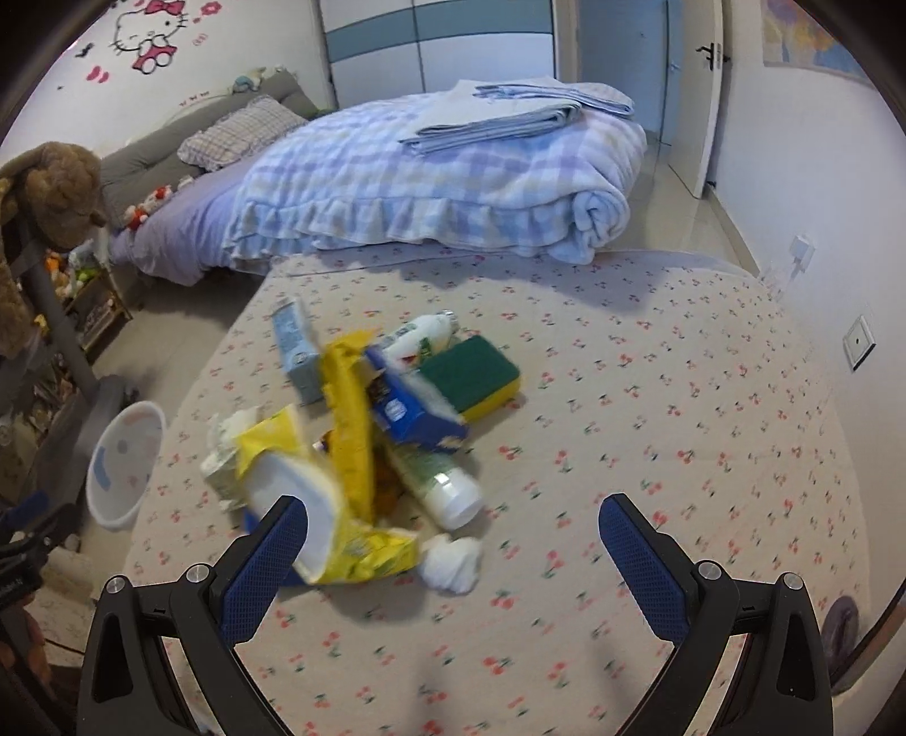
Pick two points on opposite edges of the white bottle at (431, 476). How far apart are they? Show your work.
Real size ≈ 3.7 cm
Opposite edges: (410, 493), (454, 459)
Apparent size = √((454 - 410)² + (493 - 459)²) = 56 px
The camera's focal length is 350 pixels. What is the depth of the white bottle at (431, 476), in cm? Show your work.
Depth = focal length · real size / apparent size = 350 · 3.7 / 56 = 23.1 cm
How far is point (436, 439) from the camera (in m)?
0.220
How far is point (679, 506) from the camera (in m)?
0.220
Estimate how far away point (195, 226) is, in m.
0.665
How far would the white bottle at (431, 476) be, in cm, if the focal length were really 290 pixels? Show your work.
Depth = focal length · real size / apparent size = 290 · 3.7 / 56 = 19.2 cm
